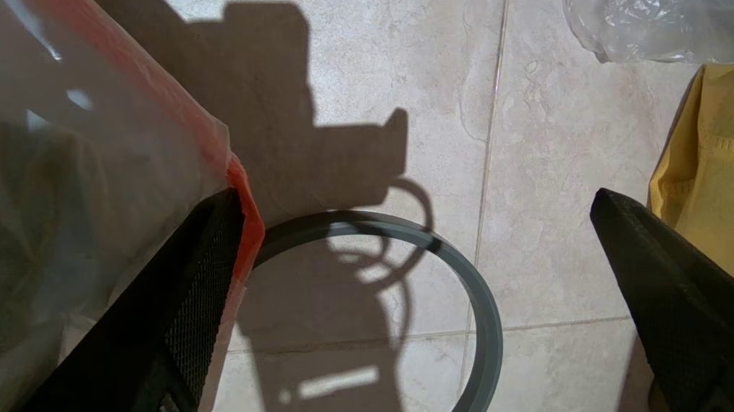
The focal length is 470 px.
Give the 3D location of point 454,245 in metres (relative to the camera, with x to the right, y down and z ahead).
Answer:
(0.069, 0.030, 0.360)

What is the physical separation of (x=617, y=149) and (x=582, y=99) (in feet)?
0.185

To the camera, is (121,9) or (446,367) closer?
(121,9)

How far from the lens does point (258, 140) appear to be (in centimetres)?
30.8

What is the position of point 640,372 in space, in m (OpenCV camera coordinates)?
(0.272, 0.166, 0.446)

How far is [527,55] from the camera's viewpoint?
1.081ft

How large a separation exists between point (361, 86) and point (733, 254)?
301mm

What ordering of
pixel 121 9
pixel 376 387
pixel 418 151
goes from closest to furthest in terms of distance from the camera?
pixel 121 9 < pixel 418 151 < pixel 376 387

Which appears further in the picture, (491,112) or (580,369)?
(580,369)

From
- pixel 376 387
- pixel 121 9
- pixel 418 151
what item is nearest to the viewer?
pixel 121 9

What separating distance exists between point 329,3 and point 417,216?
0.511ft

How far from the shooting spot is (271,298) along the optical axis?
34.5 cm

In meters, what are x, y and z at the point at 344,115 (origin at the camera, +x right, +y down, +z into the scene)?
(-0.015, -0.061, 0.314)

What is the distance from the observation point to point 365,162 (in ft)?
1.072

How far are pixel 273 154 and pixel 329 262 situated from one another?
0.294ft

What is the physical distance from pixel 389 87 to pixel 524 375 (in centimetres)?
28.3

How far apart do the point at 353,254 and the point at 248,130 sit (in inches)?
4.52

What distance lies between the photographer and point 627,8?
12.19 inches

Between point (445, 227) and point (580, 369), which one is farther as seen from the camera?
point (580, 369)

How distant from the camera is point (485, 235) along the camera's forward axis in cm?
36.4

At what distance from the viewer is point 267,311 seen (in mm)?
347

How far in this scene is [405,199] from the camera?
0.341m

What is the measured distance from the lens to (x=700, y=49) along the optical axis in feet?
1.056
